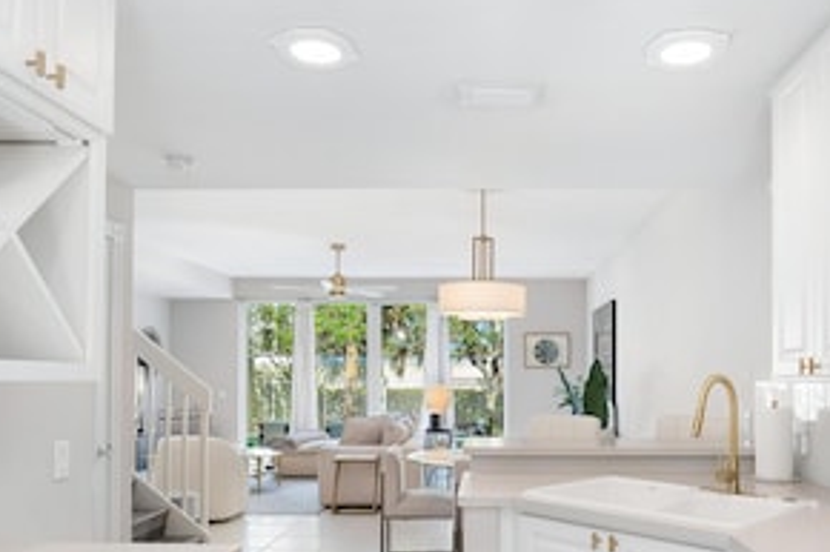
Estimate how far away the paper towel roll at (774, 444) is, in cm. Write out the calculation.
Opposite edges: (774, 395), (774, 483)
Actual size ≈ 33.8 cm
Apparent size = 483 − 395 = 88 px
Focal length ≈ 790 px
Distance from the camera = focal length × actual size ÷ apparent size = 790 × 33.8 ÷ 88 = 303.4 cm
